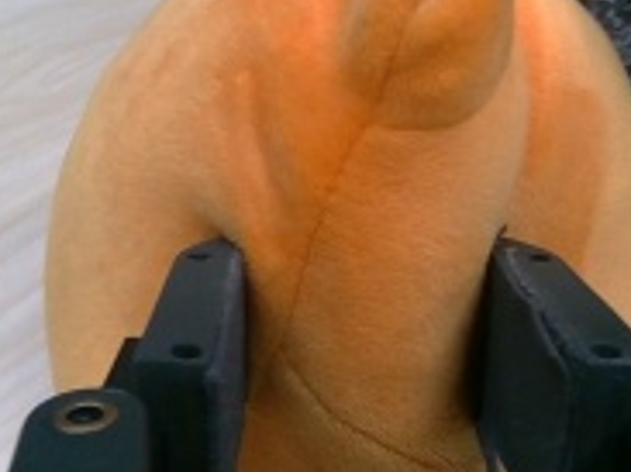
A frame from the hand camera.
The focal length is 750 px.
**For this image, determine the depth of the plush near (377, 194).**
11 cm.

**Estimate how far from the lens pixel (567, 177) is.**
11 cm.

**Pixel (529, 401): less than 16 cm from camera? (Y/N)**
Y.

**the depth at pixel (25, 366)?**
19 cm.

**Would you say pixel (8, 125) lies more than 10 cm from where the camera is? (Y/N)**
Y.

